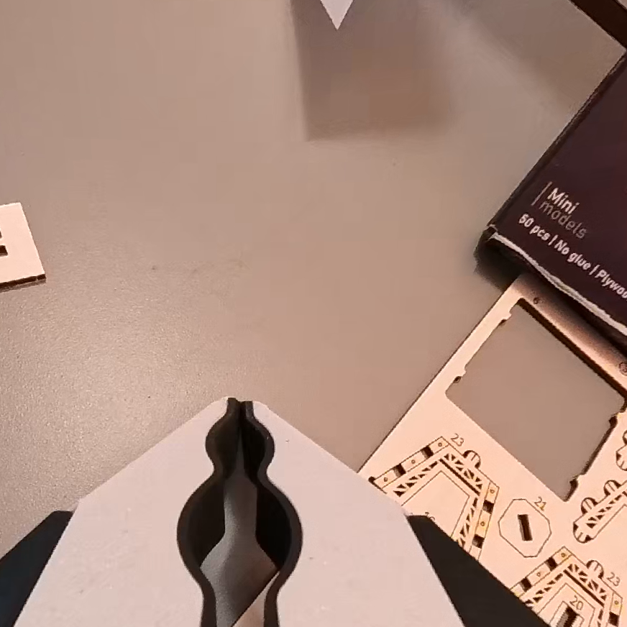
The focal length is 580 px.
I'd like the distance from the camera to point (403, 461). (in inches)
6 inches
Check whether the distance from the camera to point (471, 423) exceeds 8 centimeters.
Yes
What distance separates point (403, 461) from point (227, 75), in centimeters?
14 centimeters
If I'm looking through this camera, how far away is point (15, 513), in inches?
5 inches
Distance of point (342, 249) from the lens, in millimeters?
191 millimeters
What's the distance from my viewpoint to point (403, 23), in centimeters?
25 centimeters
